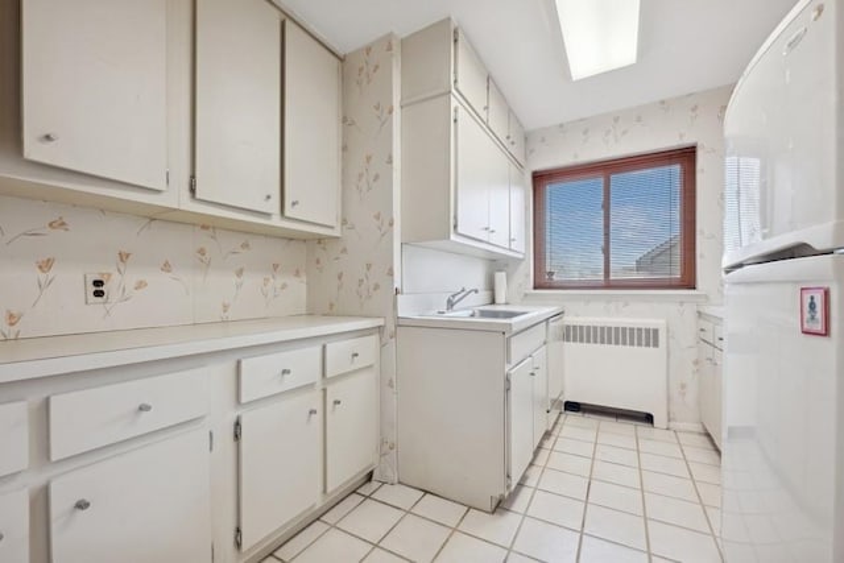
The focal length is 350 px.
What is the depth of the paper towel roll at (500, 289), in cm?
310.2
